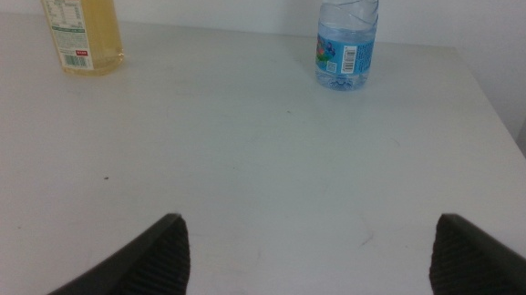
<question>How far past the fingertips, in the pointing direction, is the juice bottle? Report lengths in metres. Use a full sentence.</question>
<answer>Ignoring sideways offset, the juice bottle is ahead of the fingertips along the approach axis by 0.347m.</answer>
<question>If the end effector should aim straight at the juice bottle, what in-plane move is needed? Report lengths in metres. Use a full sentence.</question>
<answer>To point right at the juice bottle, I need to shift 0.233m to the left and 0.031m up.</answer>
